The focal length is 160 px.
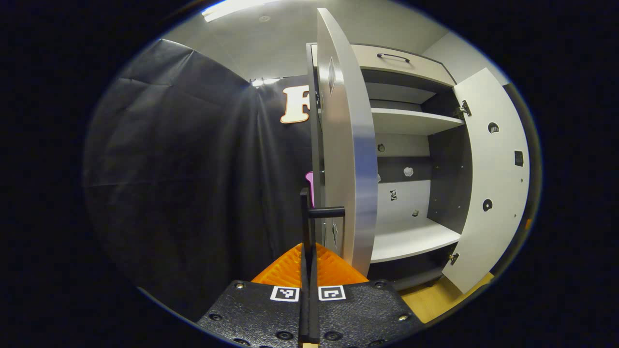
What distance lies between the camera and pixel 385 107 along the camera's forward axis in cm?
53.7

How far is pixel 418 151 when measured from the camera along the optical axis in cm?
51.6

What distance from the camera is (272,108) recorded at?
888 millimetres

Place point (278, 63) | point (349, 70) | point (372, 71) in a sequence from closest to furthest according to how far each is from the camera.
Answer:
1. point (349, 70)
2. point (372, 71)
3. point (278, 63)

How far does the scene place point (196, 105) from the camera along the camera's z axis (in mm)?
428

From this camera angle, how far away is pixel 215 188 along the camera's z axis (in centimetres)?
54.8

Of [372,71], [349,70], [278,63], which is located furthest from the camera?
[278,63]

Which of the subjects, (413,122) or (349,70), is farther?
(413,122)

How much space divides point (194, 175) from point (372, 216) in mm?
577

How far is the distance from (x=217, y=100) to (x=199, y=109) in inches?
5.12

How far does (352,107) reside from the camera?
0.321 ft

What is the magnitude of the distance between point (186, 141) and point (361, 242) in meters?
0.603

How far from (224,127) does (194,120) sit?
176 millimetres

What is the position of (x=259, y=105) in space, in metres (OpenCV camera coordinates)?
(-0.324, -0.526, 0.874)

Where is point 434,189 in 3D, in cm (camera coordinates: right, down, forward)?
(51.1, 5.8, 47.8)

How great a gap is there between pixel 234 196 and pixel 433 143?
0.914 metres

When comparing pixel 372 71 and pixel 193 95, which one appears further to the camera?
pixel 193 95

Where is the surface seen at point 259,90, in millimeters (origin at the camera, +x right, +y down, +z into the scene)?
(-346, -683, 879)

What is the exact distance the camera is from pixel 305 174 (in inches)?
34.28

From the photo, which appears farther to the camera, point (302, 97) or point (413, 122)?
point (302, 97)

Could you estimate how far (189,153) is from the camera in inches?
16.78

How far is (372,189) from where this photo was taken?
0.326 ft

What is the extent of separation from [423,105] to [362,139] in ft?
2.208
